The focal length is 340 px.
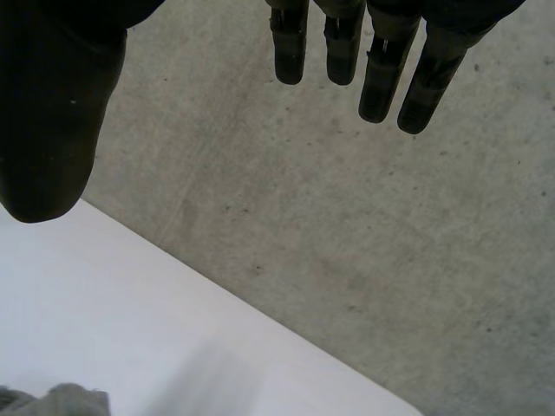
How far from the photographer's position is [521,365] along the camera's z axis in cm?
62.8

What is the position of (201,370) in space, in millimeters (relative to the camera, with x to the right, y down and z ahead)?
(-107, 244, 501)

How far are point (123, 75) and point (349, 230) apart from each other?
1.840 feet

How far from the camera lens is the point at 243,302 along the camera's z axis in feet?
2.32

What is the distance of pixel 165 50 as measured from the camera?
2.240 feet

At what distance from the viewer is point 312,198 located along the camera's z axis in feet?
2.18

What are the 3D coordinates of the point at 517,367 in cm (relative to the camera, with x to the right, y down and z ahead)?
(45.2, 30.2, 63.0)

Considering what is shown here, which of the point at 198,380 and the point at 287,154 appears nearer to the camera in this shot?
the point at 198,380

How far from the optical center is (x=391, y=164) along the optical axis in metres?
0.63

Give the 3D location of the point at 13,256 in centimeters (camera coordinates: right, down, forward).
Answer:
(-39.2, 7.8, 50.8)

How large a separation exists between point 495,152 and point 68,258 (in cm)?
75.3

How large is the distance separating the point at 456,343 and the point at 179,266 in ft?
1.85

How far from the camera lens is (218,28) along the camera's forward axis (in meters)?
0.66

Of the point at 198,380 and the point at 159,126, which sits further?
the point at 159,126

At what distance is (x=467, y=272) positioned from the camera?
627mm

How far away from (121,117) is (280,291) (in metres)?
0.49

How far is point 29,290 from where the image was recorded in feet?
1.54

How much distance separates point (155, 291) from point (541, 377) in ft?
2.36

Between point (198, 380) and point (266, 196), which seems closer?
point (198, 380)

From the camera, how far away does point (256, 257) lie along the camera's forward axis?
27.53 inches

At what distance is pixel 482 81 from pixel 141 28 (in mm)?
653
